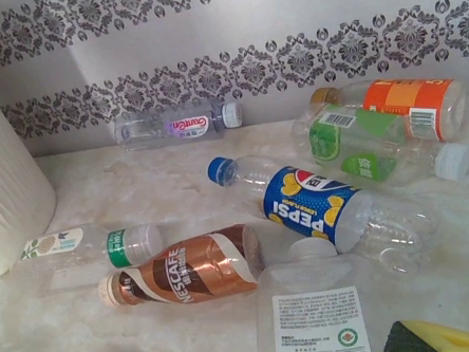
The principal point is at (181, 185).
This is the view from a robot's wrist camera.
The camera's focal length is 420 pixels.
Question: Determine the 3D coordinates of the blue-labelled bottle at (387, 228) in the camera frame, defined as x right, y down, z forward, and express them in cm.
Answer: (15.7, 3.3, 31.6)

